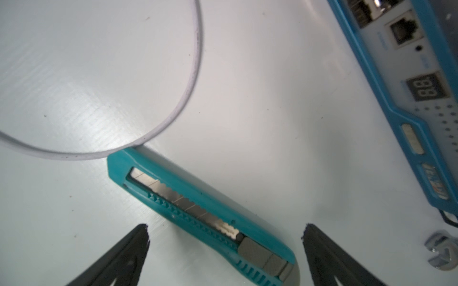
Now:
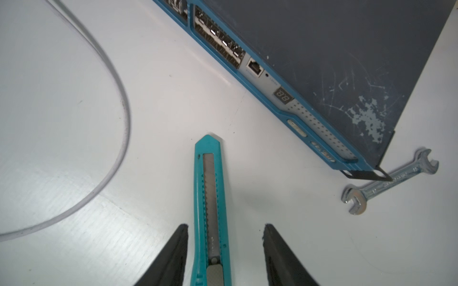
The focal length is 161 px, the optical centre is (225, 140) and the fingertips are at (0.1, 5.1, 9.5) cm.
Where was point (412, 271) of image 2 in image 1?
out of view
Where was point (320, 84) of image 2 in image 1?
out of view
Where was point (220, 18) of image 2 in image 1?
out of view
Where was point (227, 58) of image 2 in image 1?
[352, 8]
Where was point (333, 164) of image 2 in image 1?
[439, 201]
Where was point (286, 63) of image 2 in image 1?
out of view
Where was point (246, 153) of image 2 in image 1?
[319, 150]
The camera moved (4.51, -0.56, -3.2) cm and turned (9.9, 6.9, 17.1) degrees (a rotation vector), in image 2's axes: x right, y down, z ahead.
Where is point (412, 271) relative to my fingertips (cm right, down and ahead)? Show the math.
Same point in image 1: out of view, so can't triangulate
Depth by eye ≈ 18.2 cm
Right of the camera ≈ 21.2 cm
Down from the camera ≈ 13.8 cm
Offset = (right, down, depth) - fingertips = (21.2, 13.8, 18.2) - (0.1, 5.1, 9.5) = (21.1, 8.7, 8.7) cm
Between the fingers? no
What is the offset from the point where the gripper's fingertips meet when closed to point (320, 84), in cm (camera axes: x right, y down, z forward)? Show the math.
Same point in image 1: out of view, so can't triangulate
Depth by eye ≈ 14.1 cm
Right of the camera ≈ 8.3 cm
Down from the camera ≈ -4.6 cm
Offset = (right, down, depth) - fingertips = (8.3, -4.6, 14.1) - (0.1, 5.1, 9.5) = (8.2, -9.7, 4.6) cm
Between the fingers? no
